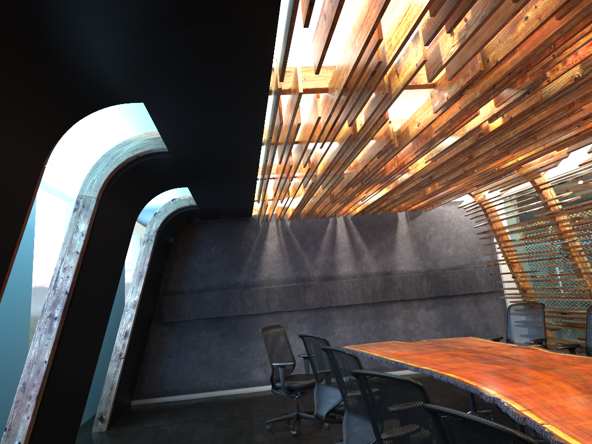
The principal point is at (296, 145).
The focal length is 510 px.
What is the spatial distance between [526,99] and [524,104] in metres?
0.25

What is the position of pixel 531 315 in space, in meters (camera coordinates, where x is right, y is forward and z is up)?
(3.13, 6.75, -2.26)

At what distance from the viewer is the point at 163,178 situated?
19.0ft

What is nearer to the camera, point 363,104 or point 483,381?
point 363,104

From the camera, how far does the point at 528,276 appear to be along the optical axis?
7525 mm

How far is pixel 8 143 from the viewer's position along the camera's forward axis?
9.36ft

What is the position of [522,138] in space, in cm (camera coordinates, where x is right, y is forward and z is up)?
(222, 496, 7)

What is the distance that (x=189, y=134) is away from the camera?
4.35 m

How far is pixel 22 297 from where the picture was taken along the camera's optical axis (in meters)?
5.72

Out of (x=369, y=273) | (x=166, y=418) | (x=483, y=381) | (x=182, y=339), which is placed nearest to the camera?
(x=483, y=381)

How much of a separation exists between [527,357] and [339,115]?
11.2ft

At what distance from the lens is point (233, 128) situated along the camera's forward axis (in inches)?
168

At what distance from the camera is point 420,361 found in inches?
217

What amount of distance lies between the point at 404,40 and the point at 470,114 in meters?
1.64

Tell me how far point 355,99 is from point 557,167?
6180 millimetres

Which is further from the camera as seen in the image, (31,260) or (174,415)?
(174,415)

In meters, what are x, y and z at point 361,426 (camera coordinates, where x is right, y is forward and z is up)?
(0.50, 3.86, -2.14)

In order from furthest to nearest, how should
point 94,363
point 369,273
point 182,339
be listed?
1. point 369,273
2. point 182,339
3. point 94,363

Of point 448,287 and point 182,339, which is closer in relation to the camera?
point 182,339

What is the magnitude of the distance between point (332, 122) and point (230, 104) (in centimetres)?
81

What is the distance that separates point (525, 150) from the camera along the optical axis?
5.62 meters

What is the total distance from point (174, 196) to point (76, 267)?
526cm

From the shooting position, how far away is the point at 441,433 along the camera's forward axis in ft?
6.66
